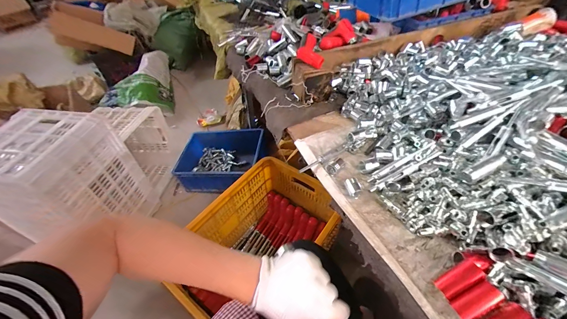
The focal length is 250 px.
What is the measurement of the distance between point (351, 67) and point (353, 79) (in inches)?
1.47

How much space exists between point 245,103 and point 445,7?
84.7 cm

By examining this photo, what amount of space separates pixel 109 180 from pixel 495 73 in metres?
1.20

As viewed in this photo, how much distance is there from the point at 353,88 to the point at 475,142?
340 mm

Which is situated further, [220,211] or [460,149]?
[220,211]

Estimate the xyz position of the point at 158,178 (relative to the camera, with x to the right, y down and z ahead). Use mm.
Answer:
(-635, 95, 1272)

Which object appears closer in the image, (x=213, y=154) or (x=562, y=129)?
(x=562, y=129)

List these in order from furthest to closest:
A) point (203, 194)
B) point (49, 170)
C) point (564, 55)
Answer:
point (203, 194), point (49, 170), point (564, 55)

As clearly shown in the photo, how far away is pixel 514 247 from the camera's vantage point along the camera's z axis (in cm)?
35.4

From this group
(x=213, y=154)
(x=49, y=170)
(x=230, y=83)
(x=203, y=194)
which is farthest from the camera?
(x=230, y=83)

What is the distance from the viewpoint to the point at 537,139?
0.43 m

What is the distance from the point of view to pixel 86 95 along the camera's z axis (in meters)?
1.76

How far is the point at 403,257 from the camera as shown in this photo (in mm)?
408

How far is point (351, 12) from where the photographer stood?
1.01 m

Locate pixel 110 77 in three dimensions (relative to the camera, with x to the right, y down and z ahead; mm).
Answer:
(-1210, -571, 1759)

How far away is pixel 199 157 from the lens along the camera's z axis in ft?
4.34

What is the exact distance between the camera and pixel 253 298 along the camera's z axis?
0.32 m

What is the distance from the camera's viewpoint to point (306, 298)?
31.0cm

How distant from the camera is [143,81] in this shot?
1.62 metres

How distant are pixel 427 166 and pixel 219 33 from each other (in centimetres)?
104.7

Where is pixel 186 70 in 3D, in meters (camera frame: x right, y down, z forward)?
(-0.826, -0.761, 2.139)

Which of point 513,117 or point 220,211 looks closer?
point 513,117

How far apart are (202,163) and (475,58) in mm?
1194
